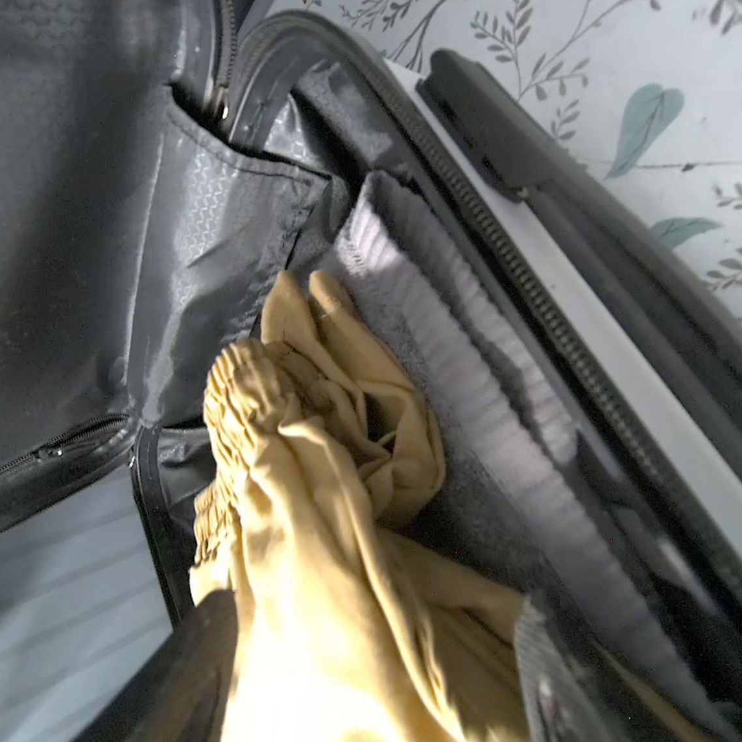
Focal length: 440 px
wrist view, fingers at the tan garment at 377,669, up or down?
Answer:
down
